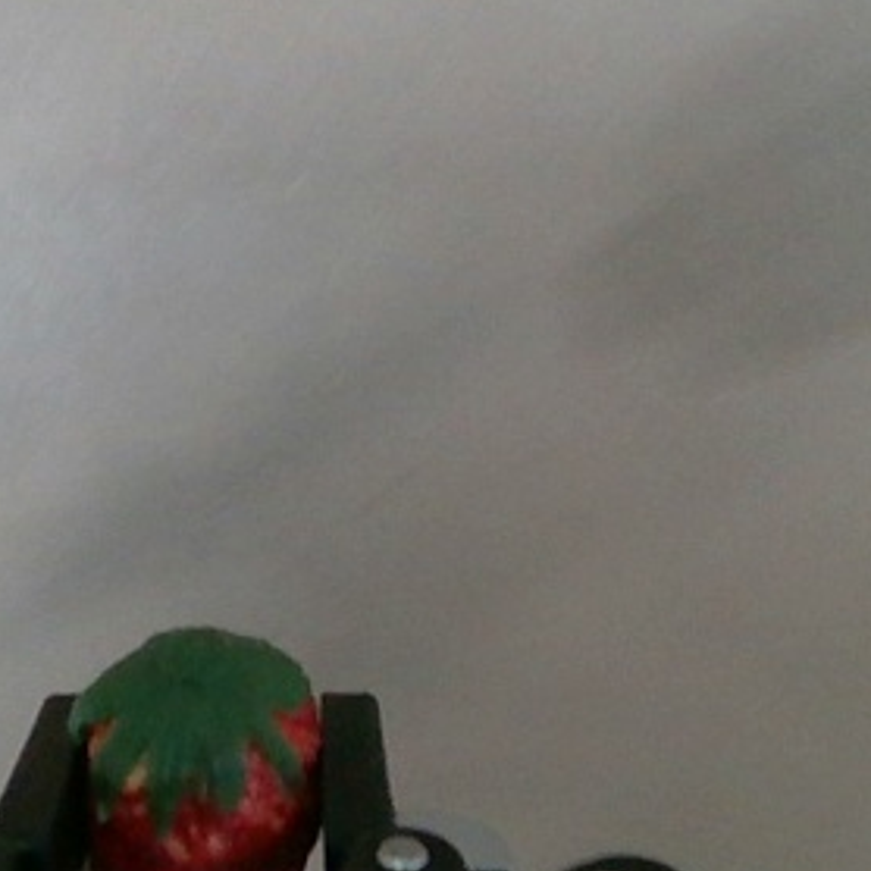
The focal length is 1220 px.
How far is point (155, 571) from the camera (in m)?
0.29
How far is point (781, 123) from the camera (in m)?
0.22
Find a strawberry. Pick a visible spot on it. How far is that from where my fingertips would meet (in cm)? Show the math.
Where the fingertips would meet: at (210, 756), depth ~ 16.4 cm
Strawberry: at (202, 772), depth ~ 13.7 cm
Forward = object depth - fingertip depth = 13.7 - 16.4 = -2.7 cm
Right of the fingertips ~ 0.1 cm
Down from the fingertips ~ -0.8 cm
Straight-line distance = sqrt(forward**2 + right**2 + down**2) = sqrt((-2.7)**2 + 0.1**2 + (-0.8)**2) = 2.8 cm
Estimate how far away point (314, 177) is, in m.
0.25
